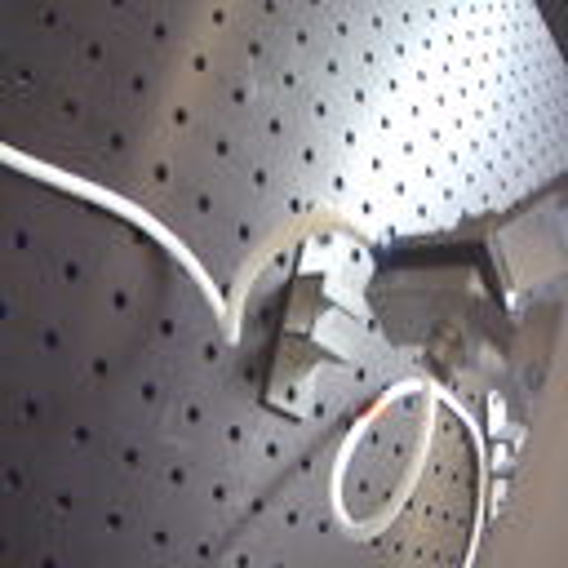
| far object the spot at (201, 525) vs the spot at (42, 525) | spot at (201, 525) |
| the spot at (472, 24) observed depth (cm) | 38.2 |
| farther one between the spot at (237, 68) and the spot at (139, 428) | spot at (237, 68) |
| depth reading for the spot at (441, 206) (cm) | 34.0 |
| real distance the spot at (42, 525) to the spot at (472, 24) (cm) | 43.4 |
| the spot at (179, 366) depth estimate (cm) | 22.0 |
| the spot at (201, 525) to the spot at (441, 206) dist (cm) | 24.1 |
